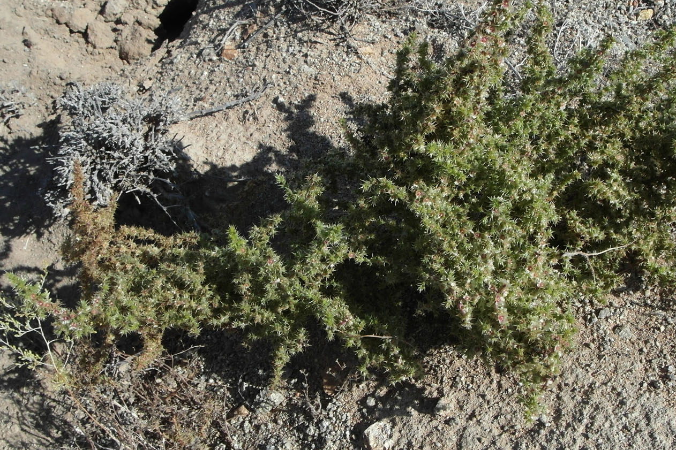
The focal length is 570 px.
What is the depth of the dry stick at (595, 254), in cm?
271.9
